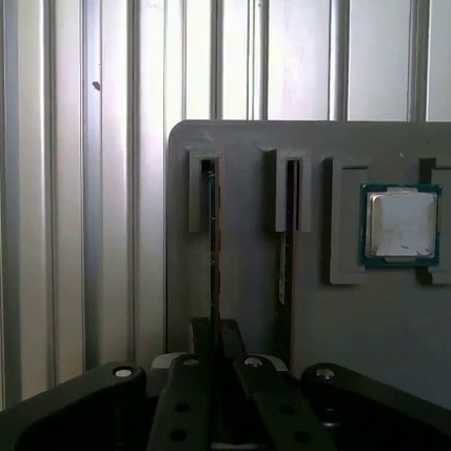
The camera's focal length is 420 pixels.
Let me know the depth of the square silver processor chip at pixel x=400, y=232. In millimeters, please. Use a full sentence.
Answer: The estimated depth of the square silver processor chip at pixel x=400, y=232 from the camera is 182 millimeters.
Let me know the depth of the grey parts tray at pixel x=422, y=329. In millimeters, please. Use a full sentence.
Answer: The estimated depth of the grey parts tray at pixel x=422, y=329 from the camera is 197 millimeters.
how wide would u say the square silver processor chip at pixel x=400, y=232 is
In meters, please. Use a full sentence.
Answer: A gripper closing on the square silver processor chip at pixel x=400, y=232 needs an opening of about 0.031 meters.
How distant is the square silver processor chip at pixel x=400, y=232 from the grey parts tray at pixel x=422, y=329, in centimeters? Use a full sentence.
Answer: In the real scene, the grey parts tray at pixel x=422, y=329 and the square silver processor chip at pixel x=400, y=232 are separated by 5.3 centimeters, point to point.
